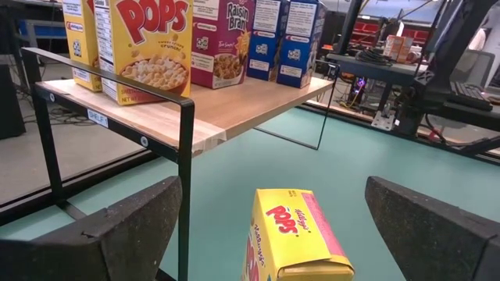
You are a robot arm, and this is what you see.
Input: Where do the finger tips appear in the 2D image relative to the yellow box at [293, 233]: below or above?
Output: The finger tips appear above the yellow box at [293, 233] in the 2D image.
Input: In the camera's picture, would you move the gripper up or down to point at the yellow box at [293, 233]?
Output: Down, in its own frame.
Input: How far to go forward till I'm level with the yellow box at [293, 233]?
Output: 0.02 m or so.
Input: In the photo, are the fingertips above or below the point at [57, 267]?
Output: In the photo, the fingertips are above the point at [57, 267].
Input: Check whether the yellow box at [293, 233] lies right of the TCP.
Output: yes
